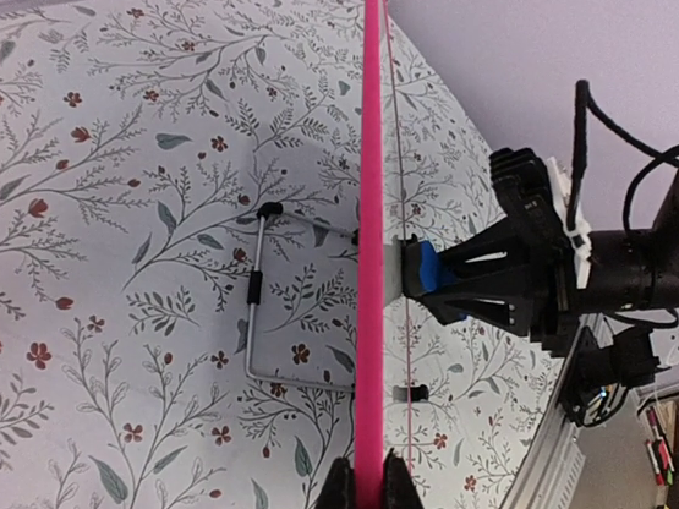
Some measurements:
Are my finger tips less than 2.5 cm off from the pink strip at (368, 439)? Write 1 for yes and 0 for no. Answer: 1
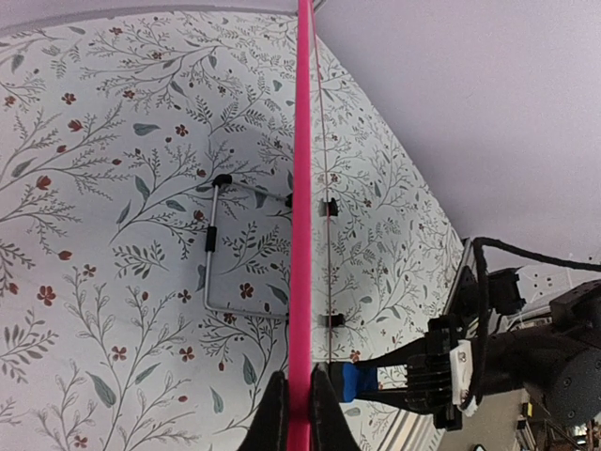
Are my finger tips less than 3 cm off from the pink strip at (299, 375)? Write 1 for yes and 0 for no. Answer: 1
